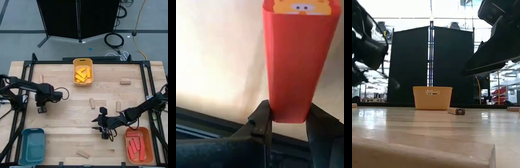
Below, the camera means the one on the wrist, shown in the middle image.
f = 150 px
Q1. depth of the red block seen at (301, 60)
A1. Around 0.057 m

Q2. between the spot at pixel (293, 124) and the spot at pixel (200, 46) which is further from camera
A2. The spot at pixel (293, 124)

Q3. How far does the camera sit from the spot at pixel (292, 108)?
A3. Around 0.083 m

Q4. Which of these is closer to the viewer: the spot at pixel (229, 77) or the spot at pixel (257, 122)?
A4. The spot at pixel (257, 122)

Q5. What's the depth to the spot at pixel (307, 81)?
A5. Around 0.065 m

